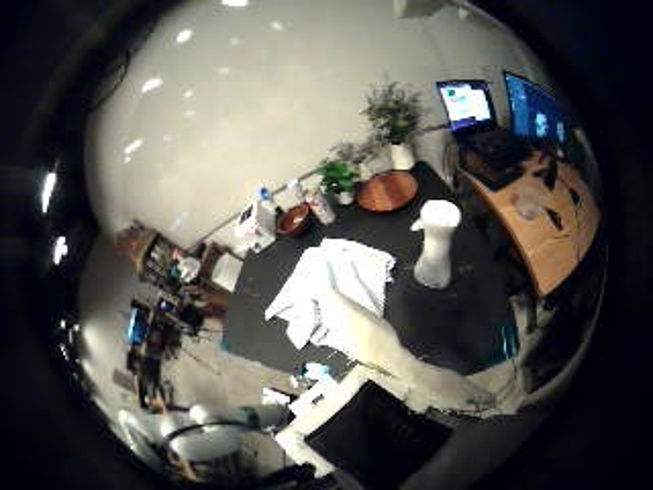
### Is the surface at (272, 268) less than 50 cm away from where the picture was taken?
nope

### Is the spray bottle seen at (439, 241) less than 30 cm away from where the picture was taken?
yep

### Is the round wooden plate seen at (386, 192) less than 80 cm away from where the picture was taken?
yep

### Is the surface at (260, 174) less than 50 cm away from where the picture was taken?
nope

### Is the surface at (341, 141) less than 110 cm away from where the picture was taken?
yep

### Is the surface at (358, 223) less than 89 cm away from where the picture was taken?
yep

